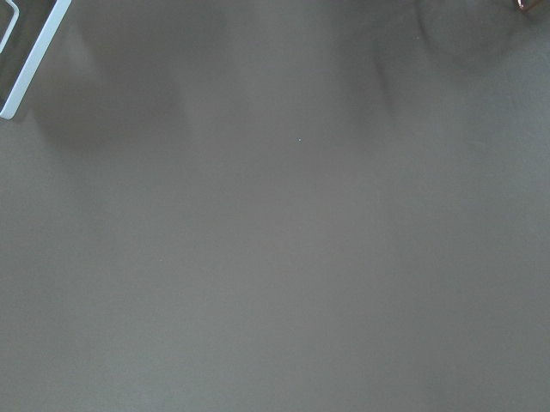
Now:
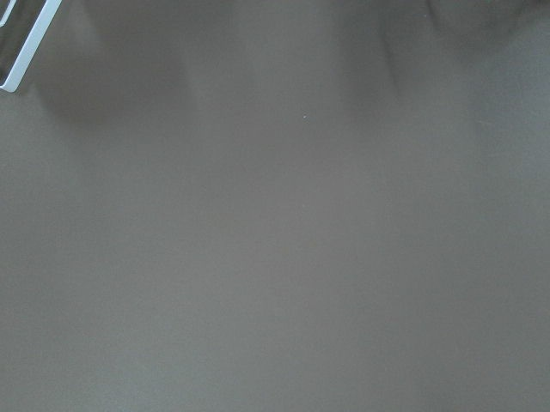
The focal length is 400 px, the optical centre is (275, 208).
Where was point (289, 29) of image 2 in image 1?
[283, 53]
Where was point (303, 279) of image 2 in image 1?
[300, 301]
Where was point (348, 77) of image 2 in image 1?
[342, 100]
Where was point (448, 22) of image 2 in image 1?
[441, 44]
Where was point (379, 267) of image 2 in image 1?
[375, 288]
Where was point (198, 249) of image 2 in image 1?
[195, 272]
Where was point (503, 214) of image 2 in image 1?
[498, 234]
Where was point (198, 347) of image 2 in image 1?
[196, 370]
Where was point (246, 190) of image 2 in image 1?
[242, 213]
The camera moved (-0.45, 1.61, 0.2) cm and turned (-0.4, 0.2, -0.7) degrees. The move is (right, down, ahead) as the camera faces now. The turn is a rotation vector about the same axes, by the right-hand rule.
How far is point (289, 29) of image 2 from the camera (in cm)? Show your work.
Same point in image 1: (283, 53)
Lens distortion: small
Without the rotation = (283, 53) rotated by (0.4, -0.2, 0.7) degrees = (284, 50)
Disparity in y = 50 - 29 = 21 px
Pixels from centre = 50 - 208 = -158 px
Depth = (focal length * move down - pixels from centre * move ahead) / disparity = (400 * 1.61 - (-158) * 0.2) / 21 = (644 - (-31.6)) / 21 = 675.6 / 21 = 32.2 cm
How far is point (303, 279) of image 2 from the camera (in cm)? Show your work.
Same point in image 1: (300, 301)
Lens distortion: small
Without the rotation = (300, 301) rotated by (0.4, -0.2, 0.7) degrees = (297, 298)
Disparity in y = 298 - 279 = 19 px
Pixels from centre = 298 - 208 = 90 px
Depth = (focal length * move down - pixels from centre * move ahead) / disparity = (400 * 1.61 - 90 * 0.2) / 19 = (644 - 18) / 19 = 626 / 19 = 32.9 cm
